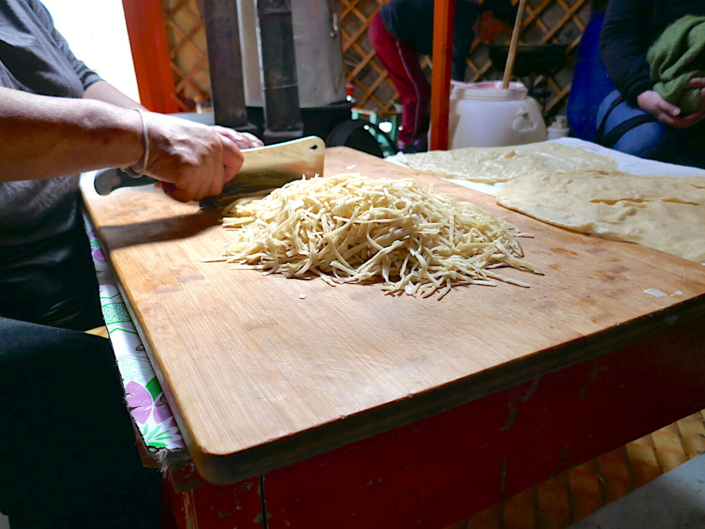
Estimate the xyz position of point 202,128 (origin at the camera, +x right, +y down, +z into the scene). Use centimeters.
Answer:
(-24, -22, 82)

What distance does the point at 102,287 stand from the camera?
0.75m

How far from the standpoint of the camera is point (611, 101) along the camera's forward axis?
5.44ft

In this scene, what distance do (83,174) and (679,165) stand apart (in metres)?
1.55

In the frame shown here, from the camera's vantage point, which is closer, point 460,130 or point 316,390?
point 316,390

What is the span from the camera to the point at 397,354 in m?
0.48

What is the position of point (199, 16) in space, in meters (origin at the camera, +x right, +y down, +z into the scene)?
(-1.27, -2.06, 4.16)

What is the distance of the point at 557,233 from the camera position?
80cm

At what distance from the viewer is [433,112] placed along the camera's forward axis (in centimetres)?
180

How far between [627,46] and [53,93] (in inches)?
62.2

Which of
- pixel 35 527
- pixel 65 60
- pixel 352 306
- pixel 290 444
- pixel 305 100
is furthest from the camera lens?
pixel 305 100

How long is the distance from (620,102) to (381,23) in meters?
1.59

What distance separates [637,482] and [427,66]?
4.03 meters

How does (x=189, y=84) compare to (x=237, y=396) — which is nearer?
(x=237, y=396)

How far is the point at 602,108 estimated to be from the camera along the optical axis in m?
1.72

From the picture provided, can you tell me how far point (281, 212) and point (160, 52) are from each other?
9.82 feet

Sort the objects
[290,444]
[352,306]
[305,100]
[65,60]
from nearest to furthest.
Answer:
[290,444] < [352,306] < [65,60] < [305,100]

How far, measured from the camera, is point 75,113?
673 mm

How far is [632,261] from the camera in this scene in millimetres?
687

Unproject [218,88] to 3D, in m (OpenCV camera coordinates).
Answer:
(-0.43, -0.56, 1.60)

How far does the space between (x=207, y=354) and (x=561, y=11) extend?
398 centimetres

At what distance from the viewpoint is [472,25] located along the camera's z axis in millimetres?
2861

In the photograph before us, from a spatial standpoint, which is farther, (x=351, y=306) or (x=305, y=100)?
(x=305, y=100)
